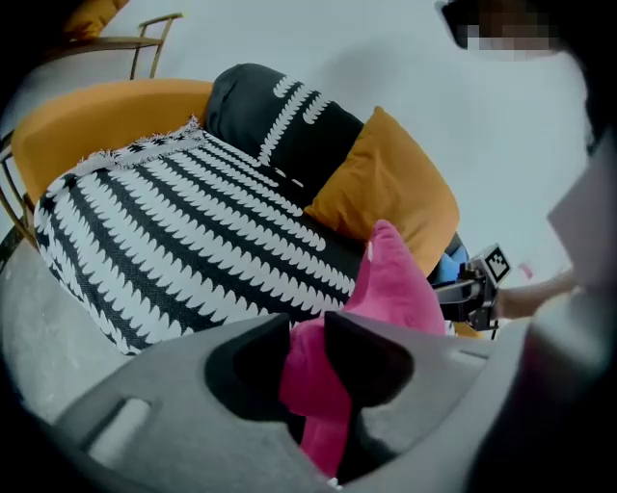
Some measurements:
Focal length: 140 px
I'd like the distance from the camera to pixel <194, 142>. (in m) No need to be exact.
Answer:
Somewhere near 0.30 metres.
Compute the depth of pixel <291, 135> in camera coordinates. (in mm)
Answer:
401 millimetres.
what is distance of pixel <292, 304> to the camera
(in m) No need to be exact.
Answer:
Depth: 0.21 metres.
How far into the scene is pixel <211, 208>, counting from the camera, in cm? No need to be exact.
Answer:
I'd say 23 centimetres.
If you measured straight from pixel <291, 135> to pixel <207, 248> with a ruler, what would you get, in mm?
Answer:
429 millimetres or so.
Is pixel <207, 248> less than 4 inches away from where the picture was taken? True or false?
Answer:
false
